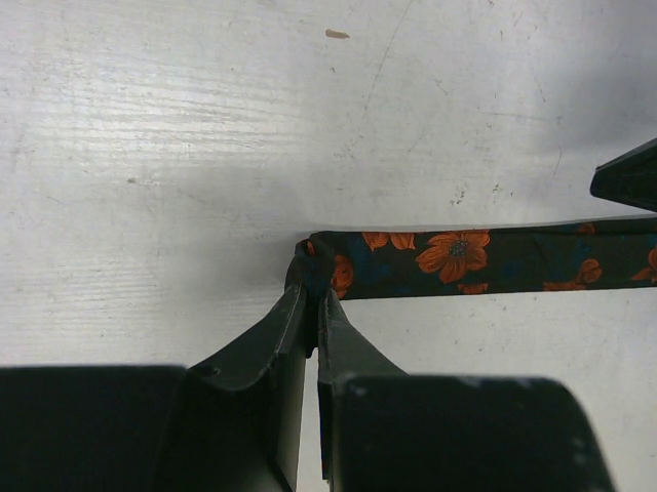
camera range to point (342, 60) (inches) = 8.1
farther one between point (315, 196) and point (574, 220) = point (574, 220)
depth to point (618, 45) (inches) = 9.7
point (23, 391) distance from viewpoint (inches) = 1.3
camera depth of point (549, 110) (inches) = 9.5
point (394, 158) depth from viewpoint (inches) = 8.8
straight-line distance point (549, 110) to point (315, 196) (inches) = 6.1
